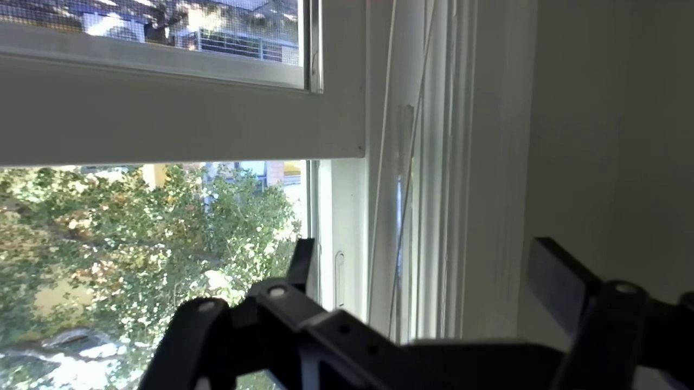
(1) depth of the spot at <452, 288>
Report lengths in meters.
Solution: 0.284
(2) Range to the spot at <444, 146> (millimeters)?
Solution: 267
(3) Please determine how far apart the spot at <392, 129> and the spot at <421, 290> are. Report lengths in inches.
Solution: 4.6
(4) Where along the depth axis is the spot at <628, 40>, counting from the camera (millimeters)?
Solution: 503
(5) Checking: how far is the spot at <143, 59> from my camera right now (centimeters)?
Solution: 19.6
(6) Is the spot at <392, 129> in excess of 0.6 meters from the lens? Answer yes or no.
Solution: no
